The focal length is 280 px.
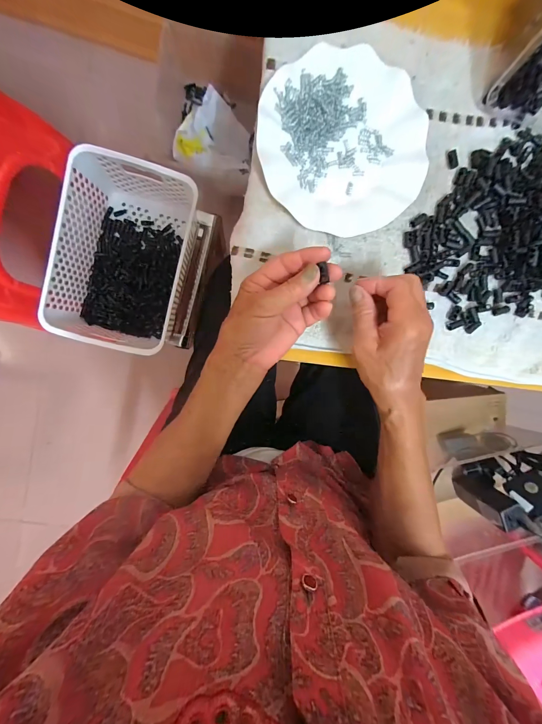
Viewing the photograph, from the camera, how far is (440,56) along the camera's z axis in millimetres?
327

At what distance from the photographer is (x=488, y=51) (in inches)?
13.04

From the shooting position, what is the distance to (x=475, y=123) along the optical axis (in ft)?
1.11

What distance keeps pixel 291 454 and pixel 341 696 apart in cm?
23.8

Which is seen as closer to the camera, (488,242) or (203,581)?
(203,581)

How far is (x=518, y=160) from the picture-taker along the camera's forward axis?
0.34 meters

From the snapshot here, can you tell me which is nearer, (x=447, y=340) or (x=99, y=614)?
(x=99, y=614)

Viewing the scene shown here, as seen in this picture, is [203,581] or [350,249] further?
[350,249]

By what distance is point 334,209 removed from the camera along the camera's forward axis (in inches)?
12.78

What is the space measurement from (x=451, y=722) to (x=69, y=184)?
0.72 metres

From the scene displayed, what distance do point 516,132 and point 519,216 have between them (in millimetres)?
106

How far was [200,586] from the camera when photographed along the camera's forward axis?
0.651 ft

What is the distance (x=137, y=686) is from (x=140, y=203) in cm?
67.7

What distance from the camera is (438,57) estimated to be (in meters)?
0.33

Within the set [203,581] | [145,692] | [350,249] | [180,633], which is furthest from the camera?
[350,249]

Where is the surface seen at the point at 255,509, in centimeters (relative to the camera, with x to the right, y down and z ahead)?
(-1.6, 15.2, 29.5)

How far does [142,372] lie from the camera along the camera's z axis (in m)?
0.80

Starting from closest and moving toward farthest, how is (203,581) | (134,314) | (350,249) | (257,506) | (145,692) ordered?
(145,692)
(203,581)
(257,506)
(350,249)
(134,314)

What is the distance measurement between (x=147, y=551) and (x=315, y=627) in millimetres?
128

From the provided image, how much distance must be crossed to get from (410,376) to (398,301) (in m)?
0.07

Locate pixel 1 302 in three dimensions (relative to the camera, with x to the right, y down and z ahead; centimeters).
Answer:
(-42.9, -9.4, 45.3)

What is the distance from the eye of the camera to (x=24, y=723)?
0.12 metres

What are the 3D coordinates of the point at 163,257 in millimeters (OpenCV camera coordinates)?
(-216, -209, 567)
